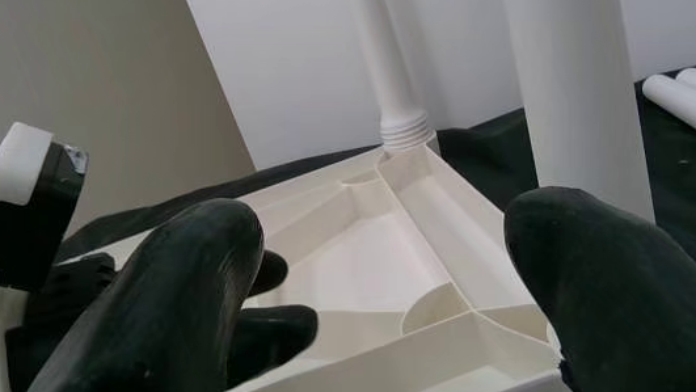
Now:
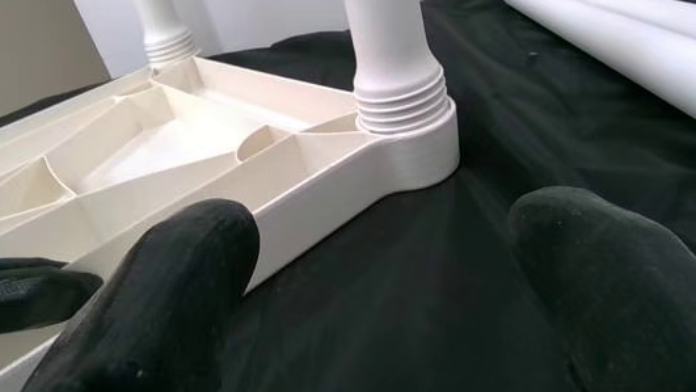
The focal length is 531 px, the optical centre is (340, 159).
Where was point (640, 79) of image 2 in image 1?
out of view
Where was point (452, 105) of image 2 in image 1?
hidden
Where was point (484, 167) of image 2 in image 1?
hidden
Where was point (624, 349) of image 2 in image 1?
on the gripper
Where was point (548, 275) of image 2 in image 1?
on the gripper
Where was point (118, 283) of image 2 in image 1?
on the gripper
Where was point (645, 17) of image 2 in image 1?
out of view
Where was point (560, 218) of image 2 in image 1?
on the gripper
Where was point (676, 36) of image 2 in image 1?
out of view
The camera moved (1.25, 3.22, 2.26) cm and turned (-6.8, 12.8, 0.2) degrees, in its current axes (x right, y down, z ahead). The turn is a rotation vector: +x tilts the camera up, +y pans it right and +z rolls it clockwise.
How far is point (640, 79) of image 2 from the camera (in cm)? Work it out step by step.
Match in image 1: out of view, so can't triangulate
Depth ≈ 28.8 cm
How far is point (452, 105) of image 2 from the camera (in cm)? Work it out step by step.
Match in image 1: hidden, so can't triangulate
Depth ≈ 29.9 cm
